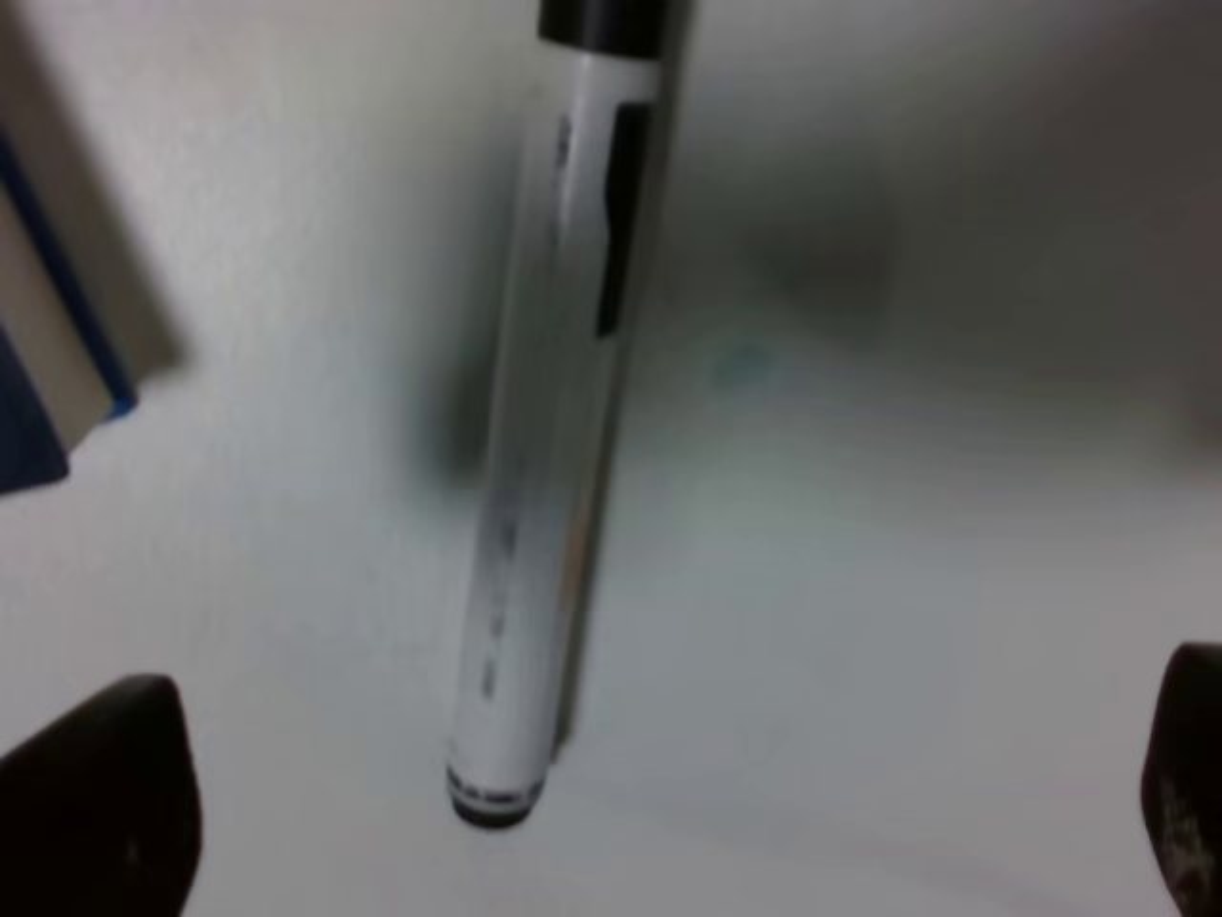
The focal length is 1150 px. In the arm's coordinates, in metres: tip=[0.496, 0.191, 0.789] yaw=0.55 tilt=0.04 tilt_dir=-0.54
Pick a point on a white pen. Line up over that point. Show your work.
White pen: pixel (600, 46)
Spot straight below the gripper: (638, 540)
Error right in the image ≈ -0.004 m
Error up in the image ≈ 0.068 m
Image right, in the arm's axes = (cos(yaw), sin(yaw)) = (cos(0.55), sin(0.55)) = (0.853, 0.523)
Image up, in the arm's axes = (-sin(yaw), cos(yaw)) = (-0.523, 0.853)
Move = error right × image right + error up × image up = -0.004 × (0.853, 0.523) + 0.068 × (-0.523, 0.853) = (-0.039, 0.056) m
Target = tip + move = (0.496, 0.191) + (-0.039, 0.056) = (0.457, 0.247) m
Length of the move = √((-0.039)² + 0.056²) = 0.068 m
Already lined up (within 0.02 m)? 0.068 ≥ 0.02, so no
